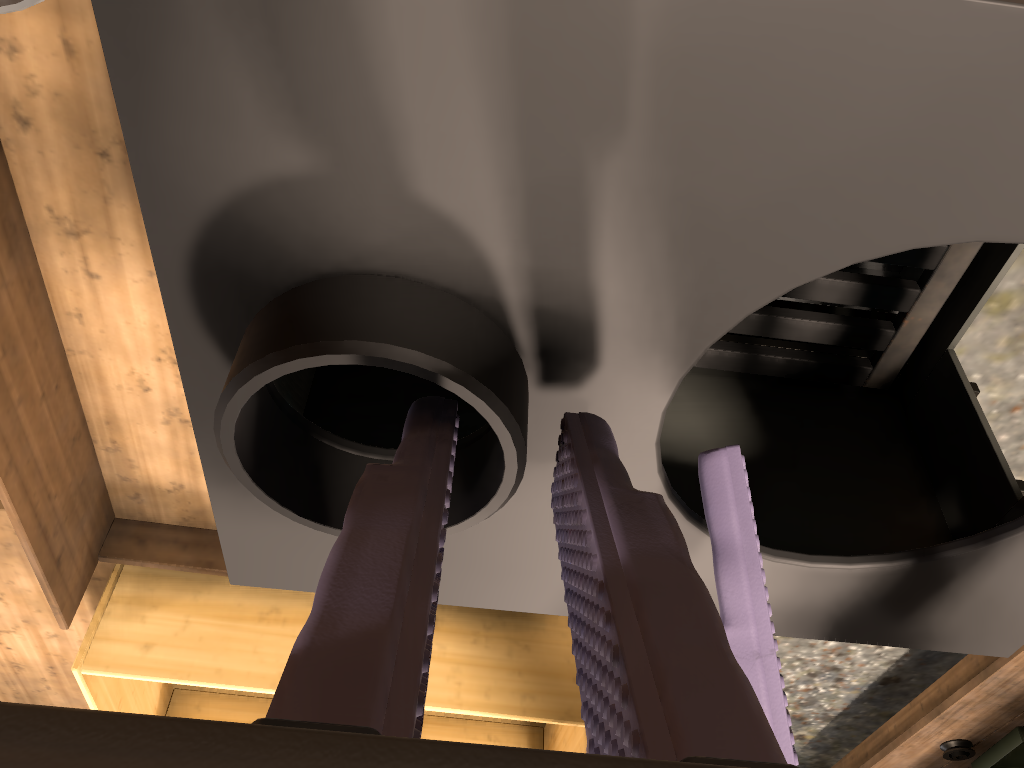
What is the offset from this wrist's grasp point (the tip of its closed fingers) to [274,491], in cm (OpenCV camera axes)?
(-5.7, 1.0, 0.1)

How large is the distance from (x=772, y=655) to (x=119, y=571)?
57.3 centimetres

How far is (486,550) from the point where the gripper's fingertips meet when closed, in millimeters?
68

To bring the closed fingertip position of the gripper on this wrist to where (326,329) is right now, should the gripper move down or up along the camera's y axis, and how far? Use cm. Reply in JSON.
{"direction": "up", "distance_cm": 2.8}

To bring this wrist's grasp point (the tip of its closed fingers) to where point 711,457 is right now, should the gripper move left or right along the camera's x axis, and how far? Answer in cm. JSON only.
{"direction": "right", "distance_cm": 5.3}

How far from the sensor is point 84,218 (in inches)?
17.41

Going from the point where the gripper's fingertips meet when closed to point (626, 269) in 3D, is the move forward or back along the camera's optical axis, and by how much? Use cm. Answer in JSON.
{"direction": "back", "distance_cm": 2.5}

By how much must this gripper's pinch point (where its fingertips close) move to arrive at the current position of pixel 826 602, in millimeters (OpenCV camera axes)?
(106, 56, 72)

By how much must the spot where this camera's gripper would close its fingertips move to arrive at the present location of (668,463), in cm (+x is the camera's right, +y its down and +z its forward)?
(6.3, 1.5, 12.6)

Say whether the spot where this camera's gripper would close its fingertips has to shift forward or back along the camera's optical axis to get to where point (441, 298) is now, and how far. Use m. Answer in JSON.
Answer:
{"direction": "back", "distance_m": 0.023}

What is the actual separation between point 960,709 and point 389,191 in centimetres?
236.0

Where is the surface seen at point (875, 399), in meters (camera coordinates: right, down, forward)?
(0.161, 0.007, 0.374)

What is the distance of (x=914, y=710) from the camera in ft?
7.264

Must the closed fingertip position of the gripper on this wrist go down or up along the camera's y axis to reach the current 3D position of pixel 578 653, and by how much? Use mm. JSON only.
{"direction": "down", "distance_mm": 29}

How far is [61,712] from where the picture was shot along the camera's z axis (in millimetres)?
73

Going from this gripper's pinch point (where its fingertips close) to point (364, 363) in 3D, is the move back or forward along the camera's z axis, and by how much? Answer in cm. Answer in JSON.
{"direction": "back", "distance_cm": 3.6}

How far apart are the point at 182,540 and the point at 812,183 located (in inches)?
22.99

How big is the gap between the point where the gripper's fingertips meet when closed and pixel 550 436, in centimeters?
2.0

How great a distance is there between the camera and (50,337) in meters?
0.494

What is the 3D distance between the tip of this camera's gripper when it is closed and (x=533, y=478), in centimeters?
3.2
